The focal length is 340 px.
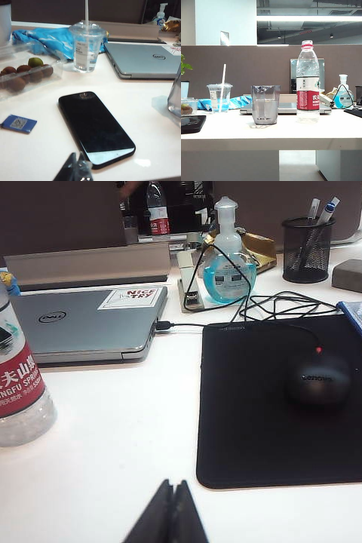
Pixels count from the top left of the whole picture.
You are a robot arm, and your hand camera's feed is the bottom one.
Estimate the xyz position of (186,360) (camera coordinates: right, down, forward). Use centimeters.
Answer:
(0.6, -0.1, 42.9)

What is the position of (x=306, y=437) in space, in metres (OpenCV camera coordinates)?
(0.108, 0.065, 0.290)

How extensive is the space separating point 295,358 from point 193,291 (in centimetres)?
24.2

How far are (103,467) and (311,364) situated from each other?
217 mm

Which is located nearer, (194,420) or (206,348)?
(194,420)

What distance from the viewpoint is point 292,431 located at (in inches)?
11.70

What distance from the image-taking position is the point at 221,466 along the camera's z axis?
27.7 centimetres

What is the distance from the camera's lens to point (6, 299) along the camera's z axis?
0.30 metres

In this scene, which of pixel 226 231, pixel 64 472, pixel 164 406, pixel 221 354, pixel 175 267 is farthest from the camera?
pixel 175 267

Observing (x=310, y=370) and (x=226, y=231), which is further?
(x=226, y=231)

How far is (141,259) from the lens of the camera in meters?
0.76

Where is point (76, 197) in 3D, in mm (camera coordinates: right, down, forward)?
(-219, -347, 744)

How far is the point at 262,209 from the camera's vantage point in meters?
0.72

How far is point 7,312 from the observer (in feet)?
0.97

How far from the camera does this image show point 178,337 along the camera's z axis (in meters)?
0.48

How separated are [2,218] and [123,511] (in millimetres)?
761

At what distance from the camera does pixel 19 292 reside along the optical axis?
30.45 inches

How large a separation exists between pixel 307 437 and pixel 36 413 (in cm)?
24.7

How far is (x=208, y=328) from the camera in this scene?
0.49m

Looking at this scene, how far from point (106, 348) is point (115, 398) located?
81 millimetres

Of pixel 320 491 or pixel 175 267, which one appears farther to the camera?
pixel 175 267

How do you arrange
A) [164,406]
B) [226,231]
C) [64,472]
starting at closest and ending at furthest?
[64,472] → [164,406] → [226,231]

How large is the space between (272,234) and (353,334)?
0.40 metres
